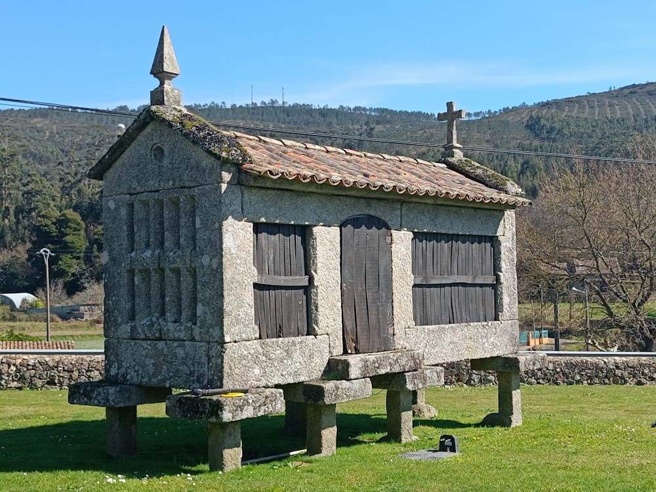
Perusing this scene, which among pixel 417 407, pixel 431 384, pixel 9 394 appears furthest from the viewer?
pixel 9 394

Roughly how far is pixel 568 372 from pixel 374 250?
9.26 m

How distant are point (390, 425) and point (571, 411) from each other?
4.42 meters

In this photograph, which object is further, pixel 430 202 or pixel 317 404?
pixel 430 202

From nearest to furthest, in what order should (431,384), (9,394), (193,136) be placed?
1. (193,136)
2. (431,384)
3. (9,394)

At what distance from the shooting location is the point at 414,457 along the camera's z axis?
8078 mm

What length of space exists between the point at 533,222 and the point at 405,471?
72.3ft

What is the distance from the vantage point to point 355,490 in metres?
6.66

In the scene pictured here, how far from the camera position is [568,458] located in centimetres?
809

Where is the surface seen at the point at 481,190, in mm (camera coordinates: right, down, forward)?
(1952, -707, 10008)

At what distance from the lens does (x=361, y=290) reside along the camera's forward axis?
8.41m

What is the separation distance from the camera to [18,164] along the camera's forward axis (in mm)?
72062

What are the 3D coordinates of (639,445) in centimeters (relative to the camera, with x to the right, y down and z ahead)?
(345, 221, 870)

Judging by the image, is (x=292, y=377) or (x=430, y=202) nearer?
(x=292, y=377)

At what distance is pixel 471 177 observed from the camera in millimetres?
10969

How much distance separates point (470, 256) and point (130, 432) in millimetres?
4603

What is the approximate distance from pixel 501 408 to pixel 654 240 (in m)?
14.8

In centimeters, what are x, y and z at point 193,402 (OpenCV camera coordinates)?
(-118, 137, 689)

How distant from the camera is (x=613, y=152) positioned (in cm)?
5359

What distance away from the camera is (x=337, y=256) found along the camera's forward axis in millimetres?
8164

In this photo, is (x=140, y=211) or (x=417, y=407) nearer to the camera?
(x=140, y=211)

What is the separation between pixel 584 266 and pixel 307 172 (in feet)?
59.6

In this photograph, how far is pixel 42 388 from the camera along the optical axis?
15977 millimetres
